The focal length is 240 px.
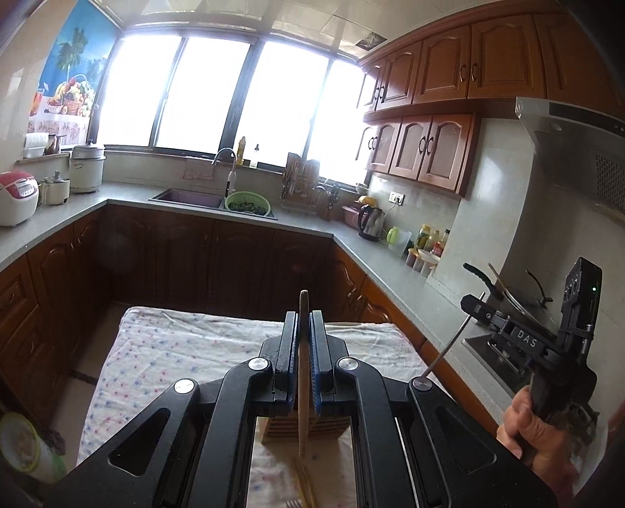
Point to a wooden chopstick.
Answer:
[301, 394]

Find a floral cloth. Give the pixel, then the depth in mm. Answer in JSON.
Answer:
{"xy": [175, 344], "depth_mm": 443}

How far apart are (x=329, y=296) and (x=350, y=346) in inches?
32.17

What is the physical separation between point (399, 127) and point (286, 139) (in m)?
0.958

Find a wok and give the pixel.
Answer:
(511, 297)

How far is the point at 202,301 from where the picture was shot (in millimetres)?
1471

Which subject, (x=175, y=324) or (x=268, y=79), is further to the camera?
(x=268, y=79)

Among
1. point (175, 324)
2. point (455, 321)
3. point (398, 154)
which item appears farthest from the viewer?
point (398, 154)

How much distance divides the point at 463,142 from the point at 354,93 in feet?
4.305

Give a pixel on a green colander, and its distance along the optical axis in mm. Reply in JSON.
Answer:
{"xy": [248, 204], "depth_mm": 1589}

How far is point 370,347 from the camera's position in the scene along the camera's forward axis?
0.609m

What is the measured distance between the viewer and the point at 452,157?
3.052 ft

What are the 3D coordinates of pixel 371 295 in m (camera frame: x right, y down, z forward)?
(0.312, 0.170, 1.023)

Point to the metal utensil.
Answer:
(445,351)

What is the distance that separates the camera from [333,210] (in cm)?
185.4

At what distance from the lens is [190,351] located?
1.446 feet

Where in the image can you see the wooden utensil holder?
(305, 428)

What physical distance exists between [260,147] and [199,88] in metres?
0.785

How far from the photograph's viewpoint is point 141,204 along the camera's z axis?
3.688 feet

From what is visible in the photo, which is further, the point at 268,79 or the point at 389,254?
the point at 268,79

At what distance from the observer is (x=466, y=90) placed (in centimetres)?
67.2

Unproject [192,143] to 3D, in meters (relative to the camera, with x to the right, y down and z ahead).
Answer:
(-0.905, -0.939, 1.714)

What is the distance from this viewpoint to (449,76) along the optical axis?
0.751 metres
